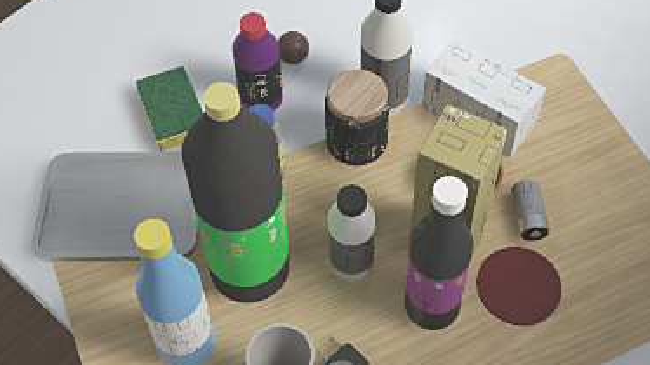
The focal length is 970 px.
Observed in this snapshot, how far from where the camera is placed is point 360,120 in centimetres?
107.5

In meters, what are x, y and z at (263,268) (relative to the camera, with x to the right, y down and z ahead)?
(-0.063, 0.087, 1.007)

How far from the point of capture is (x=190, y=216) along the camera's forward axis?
3.670 ft

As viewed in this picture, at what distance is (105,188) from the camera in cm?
114.1

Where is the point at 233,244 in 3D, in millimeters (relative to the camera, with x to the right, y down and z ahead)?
(-88, 59, 952)

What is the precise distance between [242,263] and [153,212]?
0.600 feet

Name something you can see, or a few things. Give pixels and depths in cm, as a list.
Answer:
- bottle (438, 258): 91.8 cm
- battery (530, 211): 107.9 cm

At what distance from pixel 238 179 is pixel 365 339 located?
270 mm

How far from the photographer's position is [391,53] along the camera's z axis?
108.7 cm

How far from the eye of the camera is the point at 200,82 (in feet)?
4.031

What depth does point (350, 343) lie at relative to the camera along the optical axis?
1.037 metres

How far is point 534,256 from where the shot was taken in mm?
1082

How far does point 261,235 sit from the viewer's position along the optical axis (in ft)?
3.124

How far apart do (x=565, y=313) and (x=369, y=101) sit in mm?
311

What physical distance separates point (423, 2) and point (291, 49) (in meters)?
0.211
